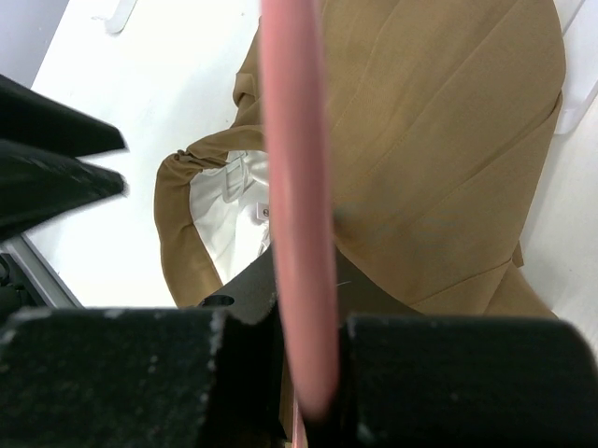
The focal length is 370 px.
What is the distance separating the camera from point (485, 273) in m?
0.24

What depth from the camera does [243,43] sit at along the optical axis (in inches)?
16.90

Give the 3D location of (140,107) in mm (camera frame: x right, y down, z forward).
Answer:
(-213, -135, 483)

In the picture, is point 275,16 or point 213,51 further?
point 213,51

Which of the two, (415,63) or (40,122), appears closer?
(40,122)

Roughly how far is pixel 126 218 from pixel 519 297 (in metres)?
0.40

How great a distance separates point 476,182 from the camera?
24.7 cm

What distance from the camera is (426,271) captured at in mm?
255

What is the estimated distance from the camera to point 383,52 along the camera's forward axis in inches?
11.15

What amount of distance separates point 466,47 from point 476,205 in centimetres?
11.2

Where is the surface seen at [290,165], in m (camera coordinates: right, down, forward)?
(-0.002, -0.008, 0.061)

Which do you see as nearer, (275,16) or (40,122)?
(275,16)

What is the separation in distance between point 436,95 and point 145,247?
32.9cm

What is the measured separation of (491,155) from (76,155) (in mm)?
259

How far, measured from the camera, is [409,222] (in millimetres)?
263

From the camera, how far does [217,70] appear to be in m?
0.44

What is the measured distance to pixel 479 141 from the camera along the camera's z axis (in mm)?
251

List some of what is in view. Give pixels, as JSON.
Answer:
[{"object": "hanger", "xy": [298, 204]}]
